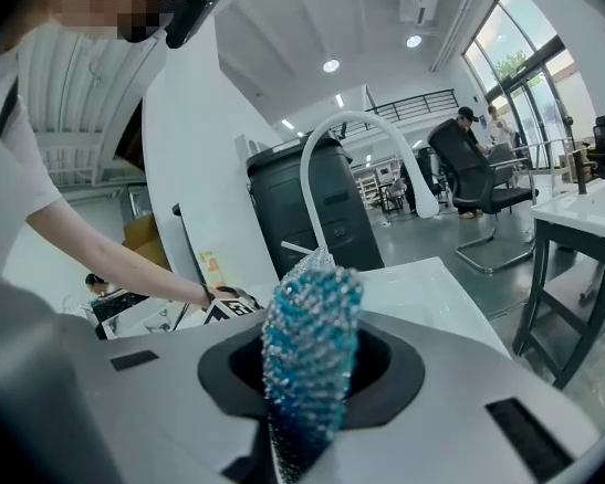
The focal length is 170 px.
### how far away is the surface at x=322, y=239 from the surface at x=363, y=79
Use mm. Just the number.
5958

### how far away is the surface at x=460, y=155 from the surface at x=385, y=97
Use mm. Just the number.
5243

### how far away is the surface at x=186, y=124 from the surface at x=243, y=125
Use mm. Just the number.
2004

